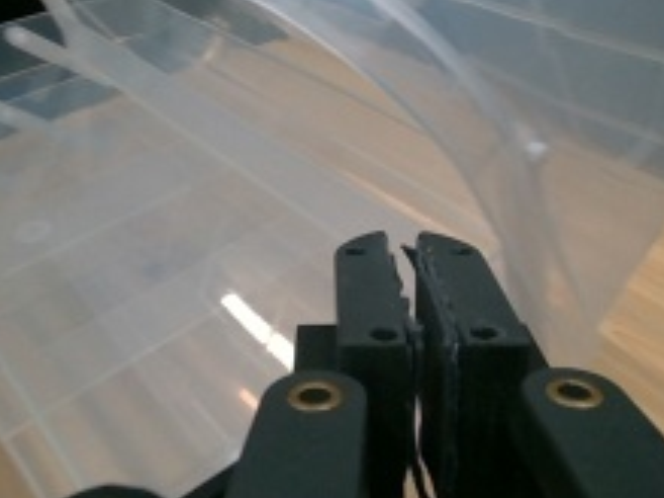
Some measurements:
How far from the camera would you say the spot at pixel (10, 487) is, in inches? Just the number. -> 13
Check which of the spot at pixel (632, 338) and the spot at pixel (332, 423) is farther from the camera. -> spot at pixel (632, 338)
What's the camera's distance to the spot at pixel (468, 353), in inches? Just the number. -> 3
How long would a straight line from the spot at pixel (365, 472) to the spot at pixel (641, 329) be, in inches? Just the number. -> 15
So how far away from us is the spot at pixel (641, 329) in this picture, in inches? Just the number. -> 16
Judging from the image, how far is the spot at pixel (10, 487) from the spot at pixel (365, 326), in inches? Just the number. -> 12
Between the spot at pixel (632, 338) and the spot at pixel (332, 423), how far is it, in inches? Just the number. -> 15
